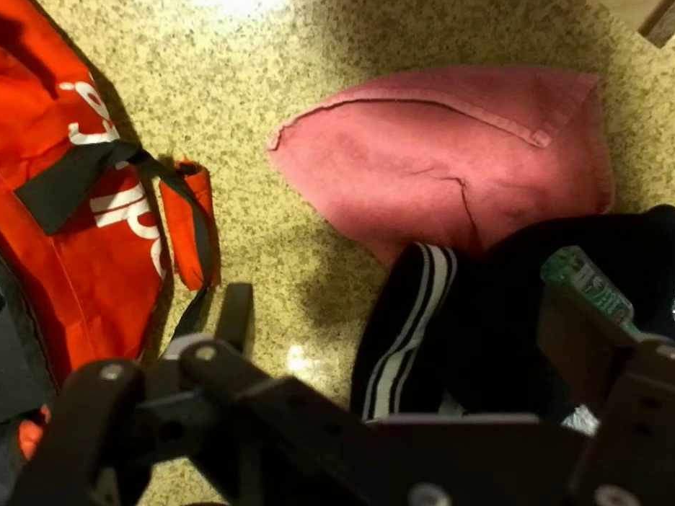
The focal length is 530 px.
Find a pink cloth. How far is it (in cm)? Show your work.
Location: (449, 155)
Opposite edges: (292, 185), (604, 139)
Span in the image = √((604 - 292)² + (185 - 139)²) = 315 px
Physical span ≈ 25.4 cm
Distance from the camera = focal length × physical span / span in the image = 530 × 25.4 / 315 = 42.7 cm
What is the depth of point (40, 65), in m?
0.361
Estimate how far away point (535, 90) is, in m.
0.407
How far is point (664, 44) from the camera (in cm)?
40.7
